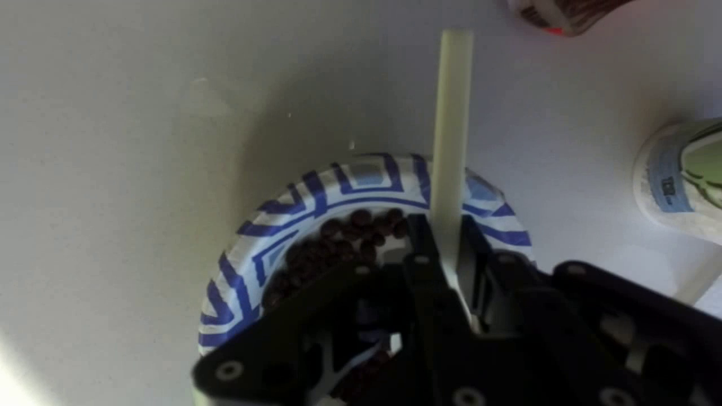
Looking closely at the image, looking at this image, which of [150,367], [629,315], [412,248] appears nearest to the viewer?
[629,315]

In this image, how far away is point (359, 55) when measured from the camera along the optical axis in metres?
0.189

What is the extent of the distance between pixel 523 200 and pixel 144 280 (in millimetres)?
188

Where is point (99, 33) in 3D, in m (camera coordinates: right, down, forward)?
(-0.105, -0.068, 0.165)

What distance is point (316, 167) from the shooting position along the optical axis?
0.192 m

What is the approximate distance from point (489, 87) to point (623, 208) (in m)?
0.108

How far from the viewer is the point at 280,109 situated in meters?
0.184

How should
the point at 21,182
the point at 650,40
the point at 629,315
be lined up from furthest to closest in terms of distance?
the point at 650,40
the point at 21,182
the point at 629,315

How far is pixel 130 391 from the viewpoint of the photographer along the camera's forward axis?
189 mm

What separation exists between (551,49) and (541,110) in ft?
0.100

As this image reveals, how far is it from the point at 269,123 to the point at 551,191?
0.150m

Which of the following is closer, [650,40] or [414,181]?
[414,181]

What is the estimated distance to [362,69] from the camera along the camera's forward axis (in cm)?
19.0

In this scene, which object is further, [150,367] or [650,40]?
[650,40]

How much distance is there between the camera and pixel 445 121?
147 mm

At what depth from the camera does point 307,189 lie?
15.8 cm

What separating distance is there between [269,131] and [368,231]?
6.3 centimetres

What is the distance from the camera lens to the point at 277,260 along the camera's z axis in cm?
17.8

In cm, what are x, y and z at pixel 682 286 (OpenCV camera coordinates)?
(19.5, 5.0, 25.4)

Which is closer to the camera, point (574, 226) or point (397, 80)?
point (397, 80)

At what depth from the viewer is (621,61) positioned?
219 mm

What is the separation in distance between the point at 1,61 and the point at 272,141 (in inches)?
4.11

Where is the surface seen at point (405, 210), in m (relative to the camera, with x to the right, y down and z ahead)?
(0.018, 0.003, 0.185)
